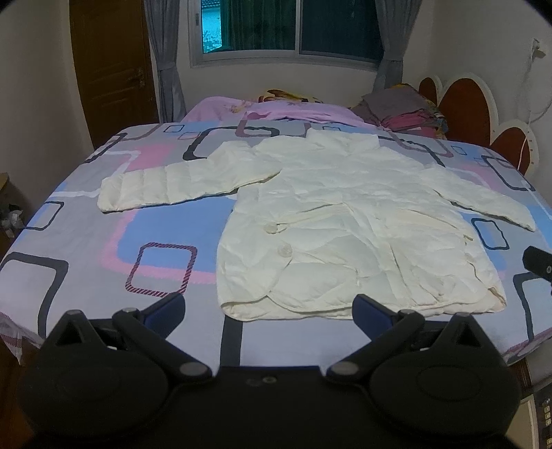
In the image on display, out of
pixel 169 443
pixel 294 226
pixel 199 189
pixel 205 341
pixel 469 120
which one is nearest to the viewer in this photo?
pixel 169 443

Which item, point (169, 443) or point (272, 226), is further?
point (272, 226)

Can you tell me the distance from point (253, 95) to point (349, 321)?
204.1cm

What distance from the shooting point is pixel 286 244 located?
15.05 inches

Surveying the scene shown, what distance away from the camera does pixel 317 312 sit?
0.321m

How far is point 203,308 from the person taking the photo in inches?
13.06

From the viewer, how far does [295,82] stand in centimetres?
184.3

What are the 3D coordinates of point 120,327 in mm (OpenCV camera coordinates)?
(-54, 33, 77)

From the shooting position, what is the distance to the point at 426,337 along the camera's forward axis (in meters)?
0.080

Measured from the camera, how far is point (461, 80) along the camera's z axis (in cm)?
118.0

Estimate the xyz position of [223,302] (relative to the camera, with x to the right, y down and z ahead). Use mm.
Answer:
(-59, 85, 312)

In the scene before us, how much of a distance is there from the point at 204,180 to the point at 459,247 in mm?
541

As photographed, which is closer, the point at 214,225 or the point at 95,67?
the point at 214,225

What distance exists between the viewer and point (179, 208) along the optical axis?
0.490 metres

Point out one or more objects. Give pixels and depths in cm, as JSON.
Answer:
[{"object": "wooden door", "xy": [110, 66], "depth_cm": 155.4}, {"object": "bed", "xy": [69, 242], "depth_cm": 39.9}, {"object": "cream quilted jacket", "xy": [345, 221], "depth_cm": 42.1}]

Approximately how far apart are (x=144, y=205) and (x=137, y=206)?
0.65 inches

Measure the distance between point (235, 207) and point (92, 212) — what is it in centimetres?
32.9

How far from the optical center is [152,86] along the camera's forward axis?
5.732 ft
